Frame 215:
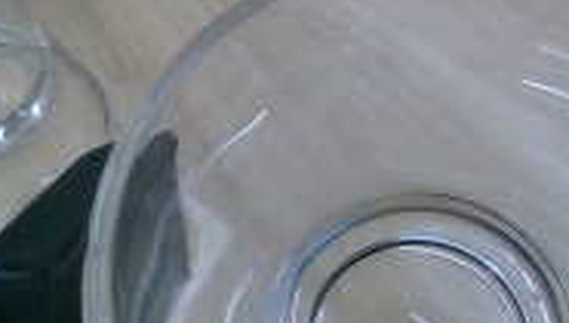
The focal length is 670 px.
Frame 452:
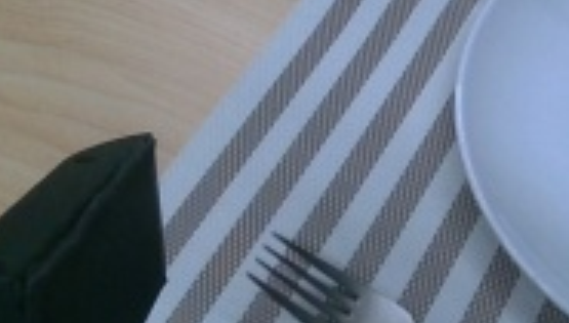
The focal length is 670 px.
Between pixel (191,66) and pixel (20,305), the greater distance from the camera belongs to pixel (191,66).
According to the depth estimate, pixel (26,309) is 66 millimetres from the camera.
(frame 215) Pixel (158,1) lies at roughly 315 millimetres from the camera.
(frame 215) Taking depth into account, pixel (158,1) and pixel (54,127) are 75 millimetres apart.
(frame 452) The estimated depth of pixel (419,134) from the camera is 268 millimetres.
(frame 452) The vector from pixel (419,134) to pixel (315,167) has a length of 45 millimetres.
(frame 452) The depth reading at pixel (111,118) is 290 millimetres.
